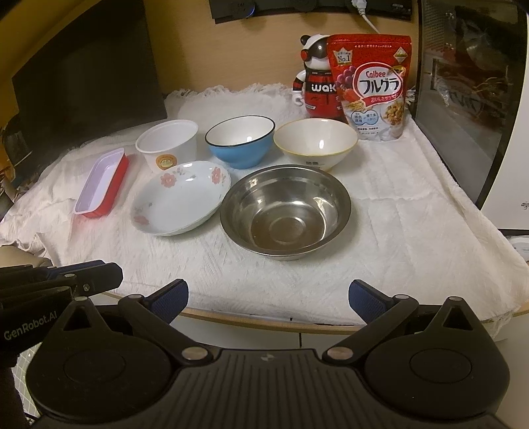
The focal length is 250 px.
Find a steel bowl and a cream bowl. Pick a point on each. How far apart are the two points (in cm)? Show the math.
Steel bowl: at (286, 211), depth ≈ 37.9 cm
Cream bowl: at (316, 142), depth ≈ 46.7 cm
Offset in the image plane ≈ 15.8 cm
Depth offset = 46.7 − 37.9 = 8.8 cm
Straight-line distance = √(offset in the image plane² + depth offset²) = √(15.8² + 8.8²) = 18.1 cm
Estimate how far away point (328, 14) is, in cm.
42.8
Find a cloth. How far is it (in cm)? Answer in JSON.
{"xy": [413, 211], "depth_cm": 34.8}
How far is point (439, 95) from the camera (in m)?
0.374
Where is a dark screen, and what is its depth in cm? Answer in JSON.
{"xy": [83, 73], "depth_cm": 47.0}
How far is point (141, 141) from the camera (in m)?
0.495
